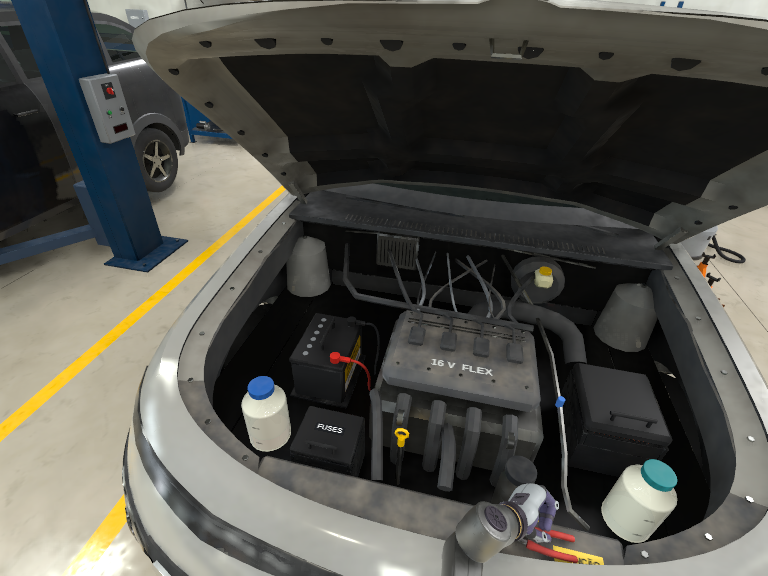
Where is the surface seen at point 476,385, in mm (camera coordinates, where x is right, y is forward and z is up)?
(248, 1100, -261)

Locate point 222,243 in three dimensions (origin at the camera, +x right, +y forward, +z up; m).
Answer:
(-1.510, 3.836, 0.416)

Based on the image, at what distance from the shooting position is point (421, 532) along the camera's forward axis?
2.909 ft

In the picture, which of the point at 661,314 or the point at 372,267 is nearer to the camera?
the point at 661,314

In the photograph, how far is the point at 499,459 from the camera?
106.8 centimetres

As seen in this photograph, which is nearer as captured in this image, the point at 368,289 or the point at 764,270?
the point at 368,289

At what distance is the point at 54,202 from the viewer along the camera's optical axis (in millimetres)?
3381

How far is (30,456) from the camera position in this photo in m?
2.047

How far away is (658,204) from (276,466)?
1414 millimetres

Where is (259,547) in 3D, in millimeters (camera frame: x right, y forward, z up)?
(-262, 865, -547)

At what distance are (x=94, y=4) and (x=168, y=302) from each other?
5.980 m

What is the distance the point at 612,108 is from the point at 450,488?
892 millimetres

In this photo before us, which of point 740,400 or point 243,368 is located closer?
point 740,400

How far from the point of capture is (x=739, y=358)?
1123mm

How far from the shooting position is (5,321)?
9.365 feet

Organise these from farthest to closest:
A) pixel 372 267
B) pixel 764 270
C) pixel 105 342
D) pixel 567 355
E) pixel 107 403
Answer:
1. pixel 764 270
2. pixel 105 342
3. pixel 107 403
4. pixel 372 267
5. pixel 567 355

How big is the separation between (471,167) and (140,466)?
4.271ft

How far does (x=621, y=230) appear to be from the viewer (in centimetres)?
166.9

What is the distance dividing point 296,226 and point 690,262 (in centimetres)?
149.1

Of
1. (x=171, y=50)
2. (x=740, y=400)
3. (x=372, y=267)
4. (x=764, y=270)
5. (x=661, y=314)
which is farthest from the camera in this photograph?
(x=764, y=270)

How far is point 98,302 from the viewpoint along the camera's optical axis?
306.0 cm

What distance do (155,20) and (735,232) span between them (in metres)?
5.574

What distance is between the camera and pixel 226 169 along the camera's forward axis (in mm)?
5430
